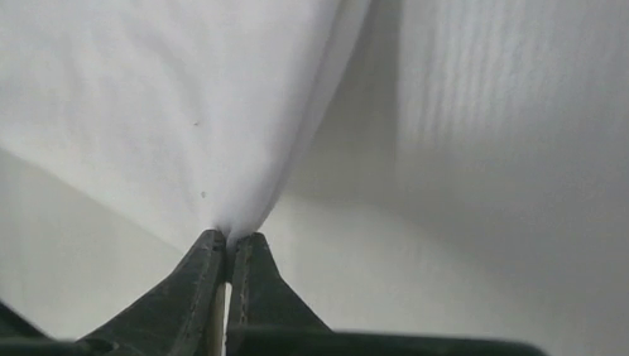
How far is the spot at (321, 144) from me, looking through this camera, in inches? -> ~6.8 in
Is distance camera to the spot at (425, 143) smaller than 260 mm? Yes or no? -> Yes
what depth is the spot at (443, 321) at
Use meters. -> ~0.164 m
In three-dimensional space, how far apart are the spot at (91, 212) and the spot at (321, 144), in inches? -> ~6.0 in
